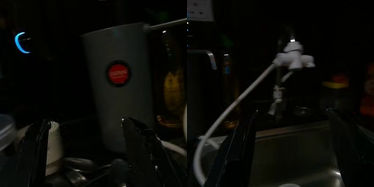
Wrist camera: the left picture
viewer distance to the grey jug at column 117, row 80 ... 0.389 m
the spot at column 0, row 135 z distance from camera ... 0.292 m
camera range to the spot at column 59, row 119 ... 0.506 m
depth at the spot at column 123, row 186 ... 0.308 m
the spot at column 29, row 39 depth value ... 0.468 m
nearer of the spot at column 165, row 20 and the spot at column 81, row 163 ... the spot at column 81, row 163
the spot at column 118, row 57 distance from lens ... 0.381 m
